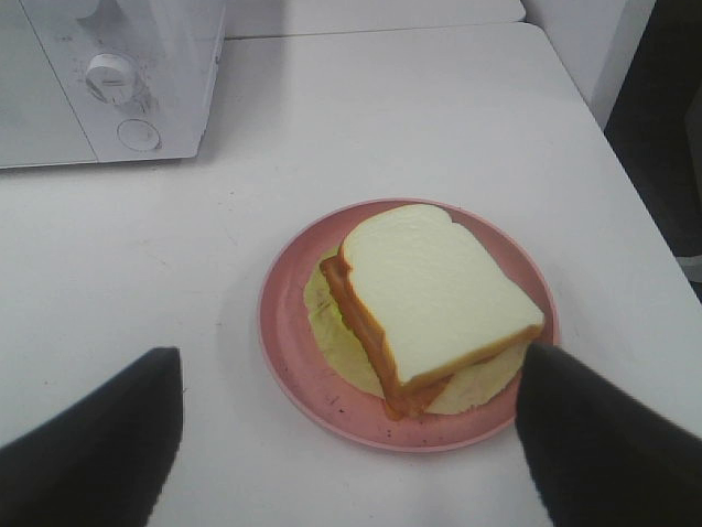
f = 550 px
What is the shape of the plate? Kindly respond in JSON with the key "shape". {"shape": "round"}
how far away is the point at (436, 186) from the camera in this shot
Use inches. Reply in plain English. The point at (436, 186) has a depth from the camera of 19.9 inches.
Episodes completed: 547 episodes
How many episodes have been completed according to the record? According to the record, 547 episodes have been completed.
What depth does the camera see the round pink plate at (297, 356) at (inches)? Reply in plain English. The round pink plate at (297, 356) has a depth from the camera of 15.5 inches.
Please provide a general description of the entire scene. A pink plate holding a sandwich made with white bread sits on a white surface. At the upper left is a pale, box-like object with a round knob on its front. Two dark, blurred gripper fingers are visible at the lower left and lower right.
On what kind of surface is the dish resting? The dish is resting on a smooth, white, flat surface.
